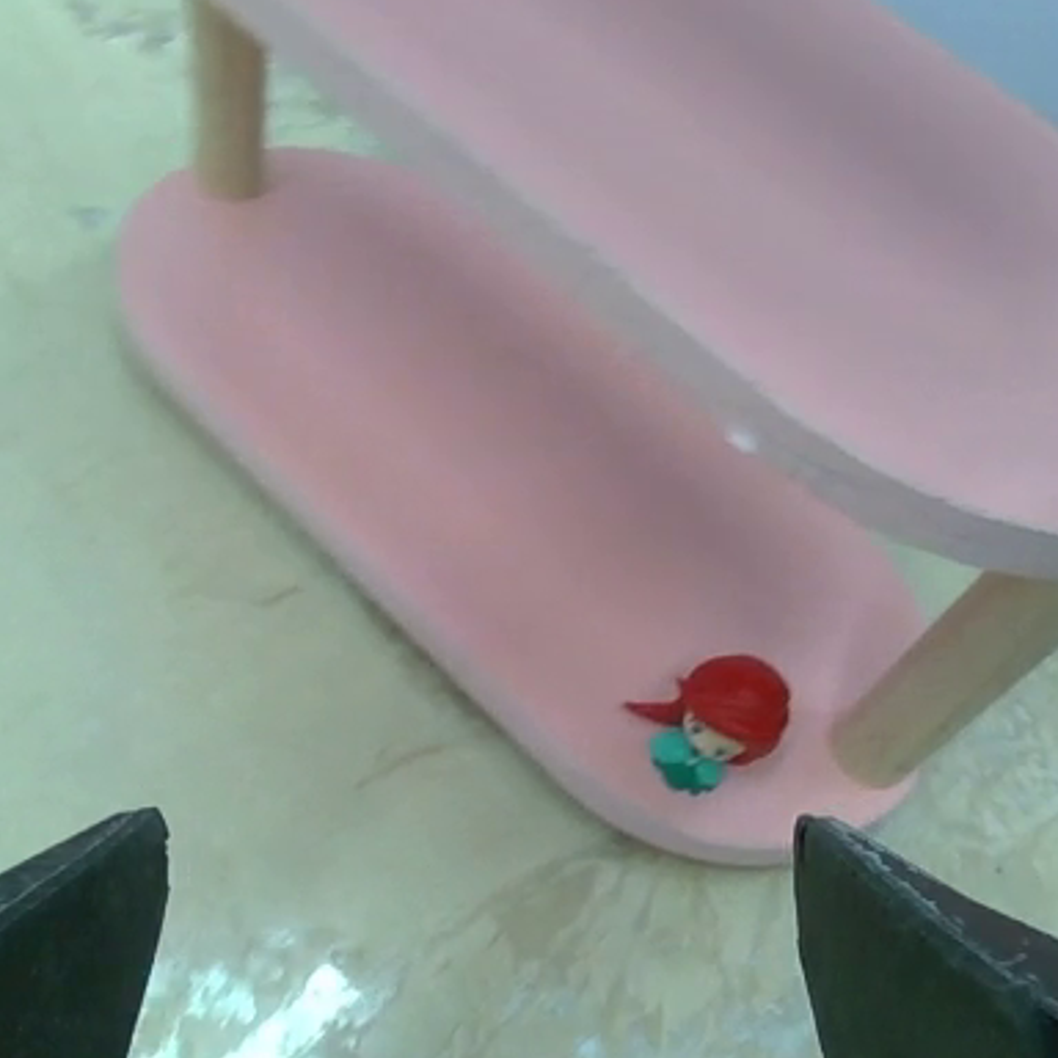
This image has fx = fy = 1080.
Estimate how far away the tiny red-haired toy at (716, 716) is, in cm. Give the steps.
Real size: about 3.2 cm
Edges: (692, 671), (742, 763)
Size in the image = sqrt((742 - 692)^2 + (763 - 671)^2) = 105 px
Distance from the camera = focal length * real size / size in the image = 1080 * 3.2 / 105 = 32.9 cm
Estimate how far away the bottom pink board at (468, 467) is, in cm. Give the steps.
Real size: about 38.2 cm
Edges: (139, 207), (894, 803)
Size in the image = sqrt((894 - 139)^2 + (803 - 207)^2) = 962 px
Distance from the camera = focal length * real size / size in the image = 1080 * 38.2 / 962 = 42.9 cm
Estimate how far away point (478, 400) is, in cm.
43.2
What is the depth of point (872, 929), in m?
0.115
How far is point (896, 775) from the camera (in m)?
0.370
